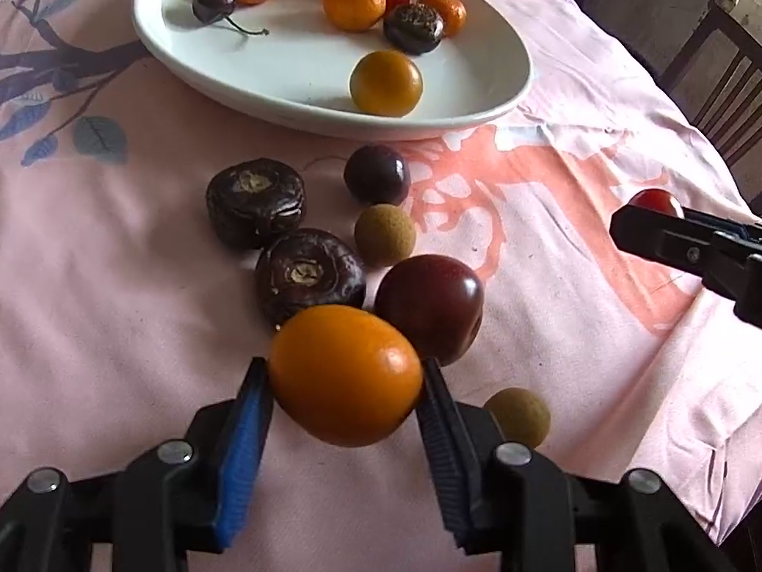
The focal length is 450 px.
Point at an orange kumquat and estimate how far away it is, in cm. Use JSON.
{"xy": [346, 375], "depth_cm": 10.3}
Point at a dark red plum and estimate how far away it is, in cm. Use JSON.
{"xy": [432, 307], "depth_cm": 14.2}
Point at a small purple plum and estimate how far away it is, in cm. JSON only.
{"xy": [377, 175], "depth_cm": 18.1}
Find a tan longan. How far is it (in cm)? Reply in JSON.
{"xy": [519, 417], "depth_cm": 13.9}
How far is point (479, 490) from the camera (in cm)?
6.9
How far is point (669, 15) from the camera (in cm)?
107.3
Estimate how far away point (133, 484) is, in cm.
6.4
